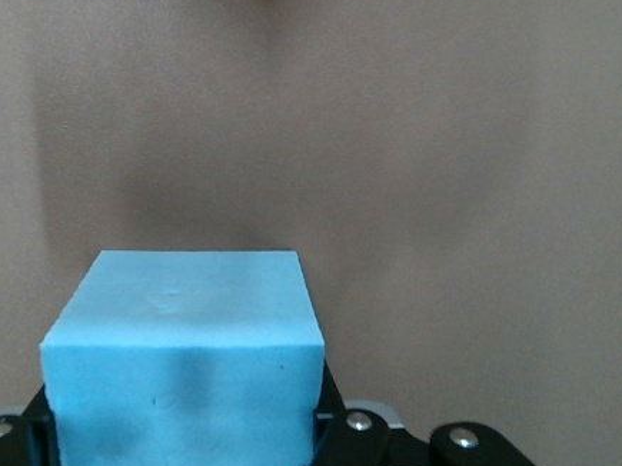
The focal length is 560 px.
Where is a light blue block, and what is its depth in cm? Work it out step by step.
Location: (185, 356)
Opposite edges: (45, 379), (321, 379)
Apparent size = 321 - 45 = 276 px
Actual size ≈ 5.8 cm
Distance = focal length · actual size / apparent size = 560 · 5.8 / 276 = 11.8 cm
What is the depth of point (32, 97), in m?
0.16
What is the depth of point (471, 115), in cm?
16.5
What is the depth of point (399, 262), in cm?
17.4
